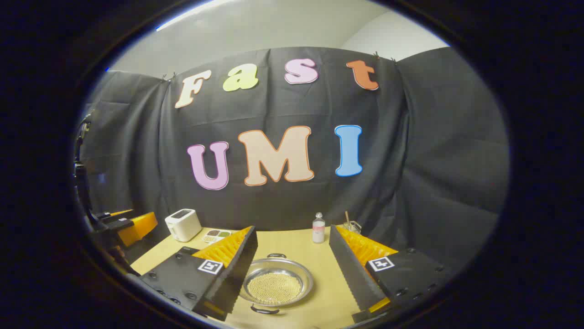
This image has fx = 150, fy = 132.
The camera sees the table at pixel (319,274) at a depth of 40.7cm.
The camera sees the spot at pixel (289,200) at a depth of 75.1cm.
The camera sees the spot at pixel (196,194) at a depth of 73.1cm.
The camera sees the spot at pixel (247,99) at a depth of 66.0cm.
